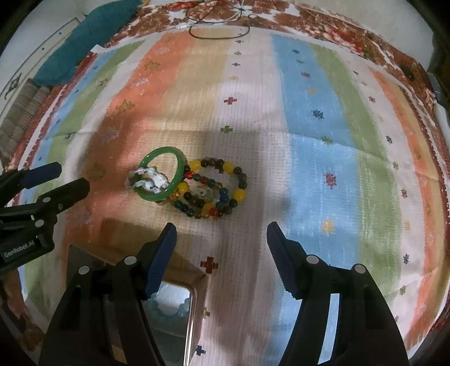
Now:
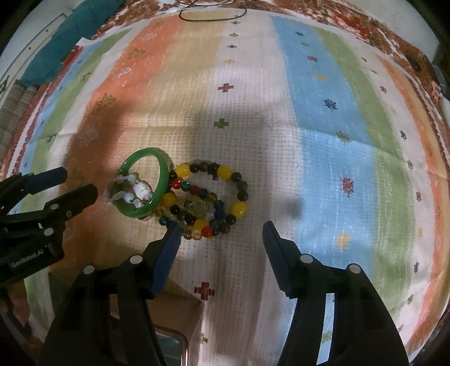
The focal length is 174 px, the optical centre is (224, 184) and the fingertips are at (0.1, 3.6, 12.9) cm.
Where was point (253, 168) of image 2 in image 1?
[251, 165]
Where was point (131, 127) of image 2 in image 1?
[150, 129]
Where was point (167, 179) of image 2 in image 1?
[182, 172]
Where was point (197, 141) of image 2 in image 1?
[206, 143]
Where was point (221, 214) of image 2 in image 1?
[225, 198]
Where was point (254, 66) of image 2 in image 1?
[255, 82]
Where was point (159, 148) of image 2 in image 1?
[176, 147]
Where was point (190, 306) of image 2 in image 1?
[197, 276]
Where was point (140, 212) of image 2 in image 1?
[157, 197]
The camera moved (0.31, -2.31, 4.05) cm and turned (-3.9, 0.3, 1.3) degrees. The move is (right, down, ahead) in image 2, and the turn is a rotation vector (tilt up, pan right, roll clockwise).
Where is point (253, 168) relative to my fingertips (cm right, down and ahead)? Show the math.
In image 1: (251, 165)
Lens distortion: small
With the camera's turn undone = (251, 165) rotated by (3.9, -0.3, -1.3) degrees = (250, 152)
Parallax in y = 152 − 168 = -16 px
Pixels from centre = 152 − 184 = -32 px
Depth = (focal length × move down − pixels from centre × move ahead) / parallax = (174 × (-2.31) − (-32) × 4.05) / (-16) = (-401.94 − (-129.6)) / (-16) = -272.34 / (-16) = 17.0 cm
Right of the camera = (x − centre x) × depth / focal length = (253 − 224) × 17.0 / 174 = 2.8 cm
Down from the camera = (y − centre y) × depth / focal length = (168 − 184) × 17.0 / 174 = -1.6 cm
Offset = (right, down, depth) − fingertips = (2.8, -1.6, 17.0) − (0.1, 3.6, 12.9) = (2.7, -5.2, 4.1) cm
Between the fingers? no
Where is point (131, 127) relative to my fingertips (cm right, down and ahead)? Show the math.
In image 1: (150, 129)
Lens distortion: too large to triangulate
Estimated depth ≈ 18.2 cm
Right of the camera ≈ -11.3 cm
Down from the camera ≈ -6.9 cm
Offset = (right, down, depth) − fingertips = (-11.3, -6.9, 18.2) − (0.1, 3.6, 12.9) = (-11.4, -10.5, 5.3) cm
Between the fingers? no
